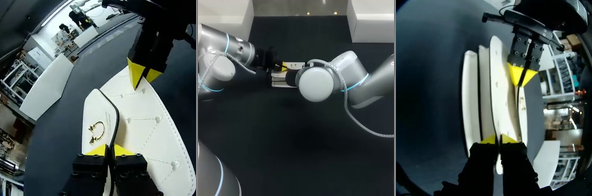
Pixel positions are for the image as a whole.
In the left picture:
the gold clasp near (x=97, y=129) observed depth (centimetres): 14.9
the spot at (x=163, y=92) observed depth (centimetres): 17.9
the spot at (x=71, y=46) observed depth (centimetres): 519.9
the spot at (x=36, y=154) observed depth (centimetres): 37.5
the spot at (x=89, y=69) observed depth (centimetres): 52.0
